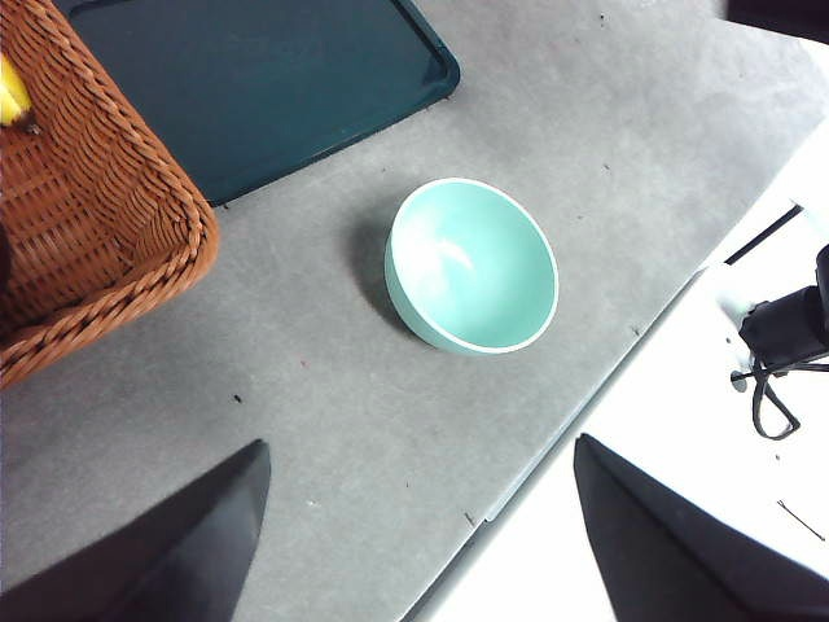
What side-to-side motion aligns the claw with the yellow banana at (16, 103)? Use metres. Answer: 0.210 metres to the left, approximately.
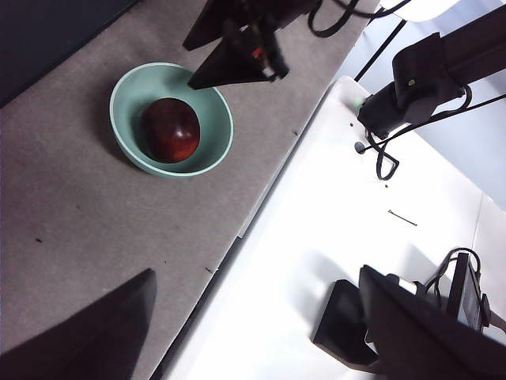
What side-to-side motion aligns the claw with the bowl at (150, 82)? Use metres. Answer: 0.114 metres to the left, approximately.
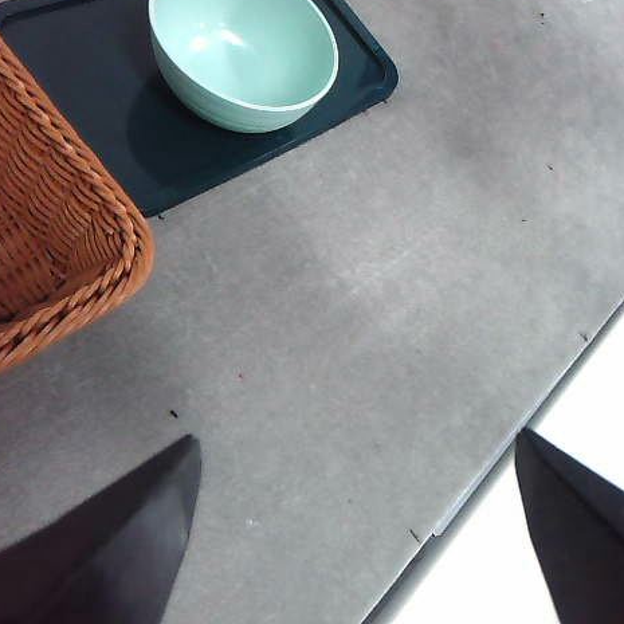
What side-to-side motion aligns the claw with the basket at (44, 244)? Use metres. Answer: 0.171 metres to the left, approximately.
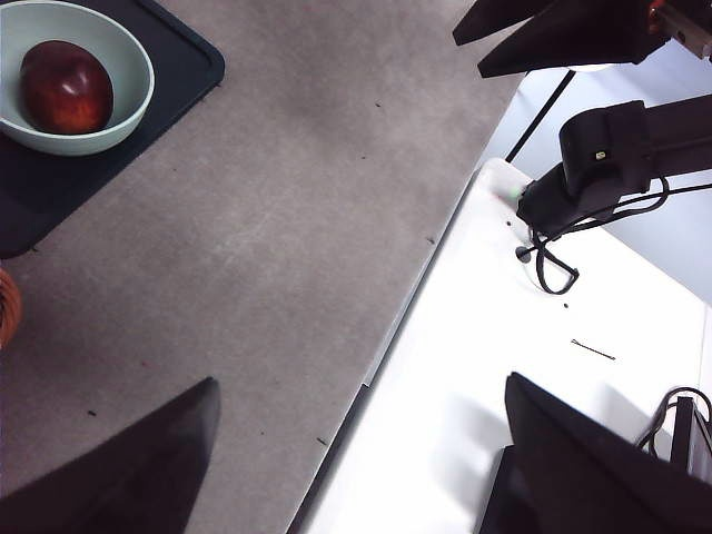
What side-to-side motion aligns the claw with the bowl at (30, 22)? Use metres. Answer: 0.246 metres to the left, approximately.
